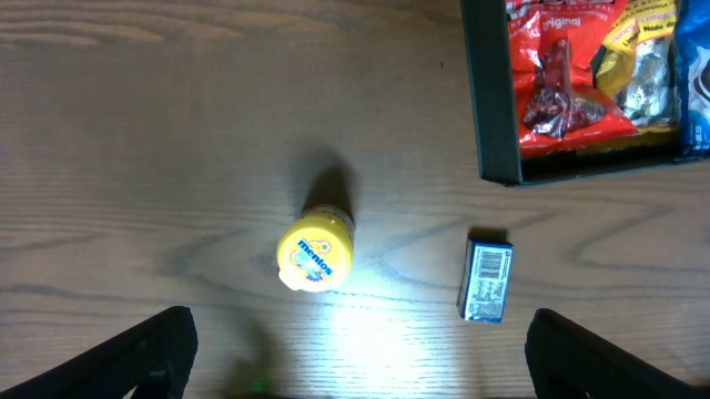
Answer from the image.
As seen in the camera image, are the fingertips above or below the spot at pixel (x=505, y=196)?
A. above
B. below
B

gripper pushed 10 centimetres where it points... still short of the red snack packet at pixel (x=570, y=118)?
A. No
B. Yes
B

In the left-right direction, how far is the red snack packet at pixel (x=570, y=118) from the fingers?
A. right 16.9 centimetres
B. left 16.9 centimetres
A

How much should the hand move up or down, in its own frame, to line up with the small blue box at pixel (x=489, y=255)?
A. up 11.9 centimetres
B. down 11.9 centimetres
B

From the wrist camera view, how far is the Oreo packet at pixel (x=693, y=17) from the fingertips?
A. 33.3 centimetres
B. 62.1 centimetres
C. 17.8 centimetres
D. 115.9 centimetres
A

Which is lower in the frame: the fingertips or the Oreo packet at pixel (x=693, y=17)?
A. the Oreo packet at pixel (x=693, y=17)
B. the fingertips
B

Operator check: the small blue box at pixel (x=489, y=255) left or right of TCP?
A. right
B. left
A

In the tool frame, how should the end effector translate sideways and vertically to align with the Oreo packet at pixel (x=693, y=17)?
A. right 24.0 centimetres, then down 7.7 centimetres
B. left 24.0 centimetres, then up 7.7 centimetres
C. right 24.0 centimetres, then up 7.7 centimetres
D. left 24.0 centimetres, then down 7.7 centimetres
C

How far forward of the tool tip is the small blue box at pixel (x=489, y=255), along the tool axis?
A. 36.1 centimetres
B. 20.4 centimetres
B

